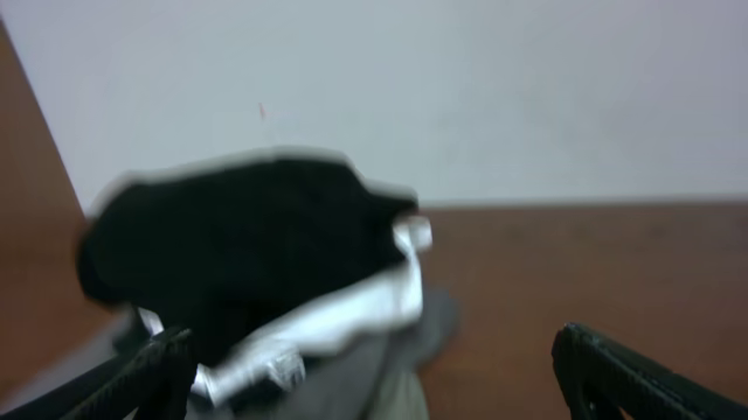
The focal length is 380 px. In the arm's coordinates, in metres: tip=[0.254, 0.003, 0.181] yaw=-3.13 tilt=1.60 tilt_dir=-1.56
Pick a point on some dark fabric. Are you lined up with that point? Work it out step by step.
Dark fabric: at (222, 245)
Spot straight below the gripper: below the picture
Offset right in the picture ≈ -0.085 m
Offset up in the picture ≈ 0.110 m
Picture right, in the arm's axes = (cos(yaw), sin(yaw)) = (cos(-3.13), sin(-3.13)) = (-1.000, -0.012)
Picture up, in the arm's axes = (-sin(yaw), cos(yaw)) = (0.012, -1.000)
Move = offset right · picture right + offset up · picture up = -0.085 · (-1.000, -0.012) + 0.110 · (0.012, -1.000) = (0.086, -0.109) m
New position = tip + move = (0.254, 0.003) + (0.086, -0.109) = (0.340, -0.106) m
Length of the move = √(0.086² + (-0.109)²) = 0.139 m
Lined up (within 0.02 m)? 0.139 ≥ 0.02, so no
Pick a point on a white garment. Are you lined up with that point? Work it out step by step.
White garment: at (378, 305)
Spot straight below the gripper: below the picture
Offset right in the picture ≈ 0.000 m
Offset up in the picture ≈ 0.126 m
Picture right, in the arm's axes = (cos(yaw), sin(yaw)) = (cos(-3.13), sin(-3.13)) = (-1.000, -0.012)
Picture up, in the arm's axes = (-sin(yaw), cos(yaw)) = (0.012, -1.000)
Move = offset right · picture right + offset up · picture up = 0.000 · (-1.000, -0.012) + 0.126 · (0.012, -1.000) = (0.002, -0.126) m
New position = tip + move = (0.254, 0.003) + (0.002, -0.126) = (0.256, -0.123) m
Length of the move = √(0.002² + (-0.126)²) = 0.126 m
Lined up (within 0.02 m)? 0.126 ≥ 0.02, so no
